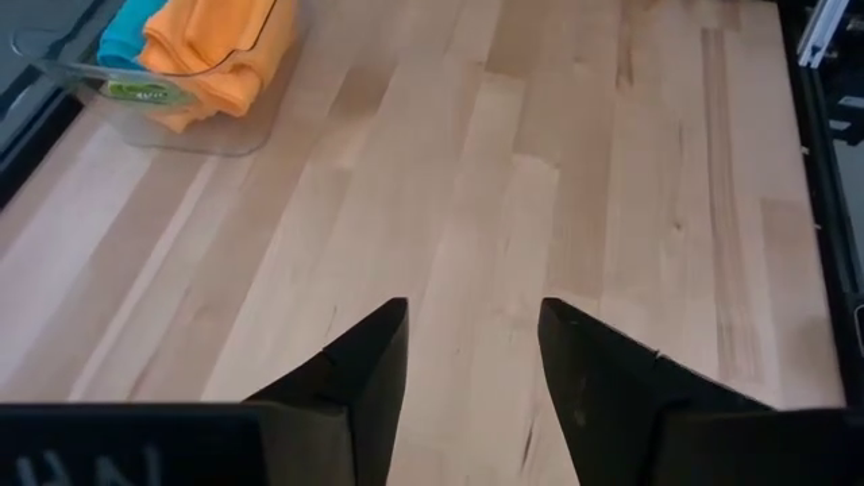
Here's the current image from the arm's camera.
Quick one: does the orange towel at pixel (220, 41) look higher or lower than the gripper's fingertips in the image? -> In the image, the orange towel at pixel (220, 41) appears higher than the gripper's fingertips.
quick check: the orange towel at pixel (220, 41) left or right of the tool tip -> Left, as far as I can tell.
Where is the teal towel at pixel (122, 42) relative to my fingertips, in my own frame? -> Move the gripper 27.5 centimeters to the left, 9.4 centimeters up and 30.3 centimeters forward.
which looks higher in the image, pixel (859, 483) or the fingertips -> The fingertips are higher in the image.
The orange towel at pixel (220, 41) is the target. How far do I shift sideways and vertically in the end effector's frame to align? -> The alignment correction needed for the orange towel at pixel (220, 41) in gripper coordinates is 19.8 centimeters to the left and 9.6 centimeters up.
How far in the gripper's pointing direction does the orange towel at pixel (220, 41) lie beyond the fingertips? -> 31.8 centimeters or so.
